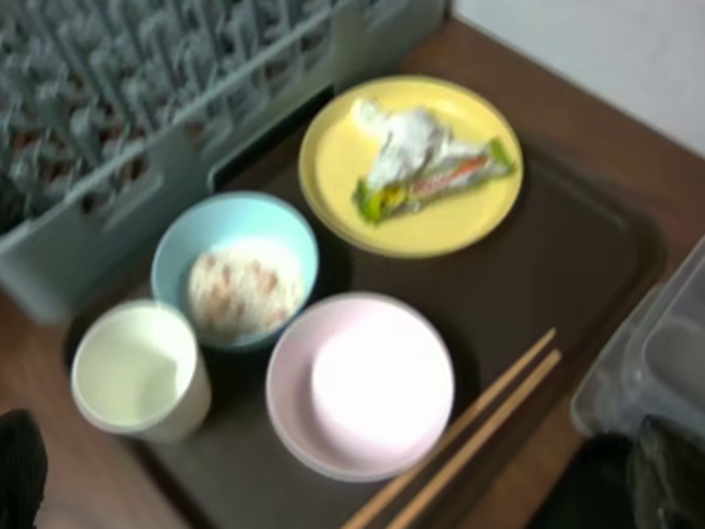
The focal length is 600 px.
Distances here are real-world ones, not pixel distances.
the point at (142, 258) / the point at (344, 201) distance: 0.172 m
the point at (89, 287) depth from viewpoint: 0.455 m
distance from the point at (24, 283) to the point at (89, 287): 0.051 m
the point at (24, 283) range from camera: 0.412 m
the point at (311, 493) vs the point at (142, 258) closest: the point at (311, 493)
